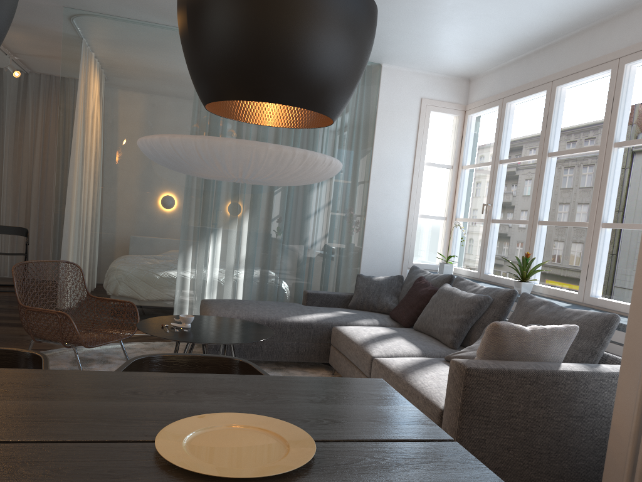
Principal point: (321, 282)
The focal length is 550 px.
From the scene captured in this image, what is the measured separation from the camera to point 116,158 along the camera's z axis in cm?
493

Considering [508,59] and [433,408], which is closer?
[433,408]

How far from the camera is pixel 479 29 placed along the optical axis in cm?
427

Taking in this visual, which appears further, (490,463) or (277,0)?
(490,463)

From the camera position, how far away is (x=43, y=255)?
7615mm

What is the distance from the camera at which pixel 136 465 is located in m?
1.11

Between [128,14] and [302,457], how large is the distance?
185 inches

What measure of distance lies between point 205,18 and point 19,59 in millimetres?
7022

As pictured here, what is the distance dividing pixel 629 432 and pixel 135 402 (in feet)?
6.23

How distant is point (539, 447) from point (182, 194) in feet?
12.4

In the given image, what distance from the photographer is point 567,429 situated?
2535 mm

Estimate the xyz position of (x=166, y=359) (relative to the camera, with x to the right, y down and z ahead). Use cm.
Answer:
(-56, 28, 201)

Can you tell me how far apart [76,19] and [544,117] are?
13.0 ft

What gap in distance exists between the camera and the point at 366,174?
18.1 feet

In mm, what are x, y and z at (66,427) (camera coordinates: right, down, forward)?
(-580, 330, 1264)

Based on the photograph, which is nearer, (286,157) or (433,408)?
(433,408)

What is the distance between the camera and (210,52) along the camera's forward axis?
3.36ft

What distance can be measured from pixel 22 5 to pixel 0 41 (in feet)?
15.1

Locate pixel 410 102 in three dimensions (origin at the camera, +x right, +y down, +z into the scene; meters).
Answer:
(0.89, -1.79, 5.52)

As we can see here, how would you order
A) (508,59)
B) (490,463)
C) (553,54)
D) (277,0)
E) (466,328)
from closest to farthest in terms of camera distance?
1. (277,0)
2. (490,463)
3. (466,328)
4. (553,54)
5. (508,59)

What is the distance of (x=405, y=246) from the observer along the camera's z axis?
5.69 m

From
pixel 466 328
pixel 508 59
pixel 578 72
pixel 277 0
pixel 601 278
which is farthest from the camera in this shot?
pixel 601 278

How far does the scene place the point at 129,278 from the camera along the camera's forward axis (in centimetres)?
508
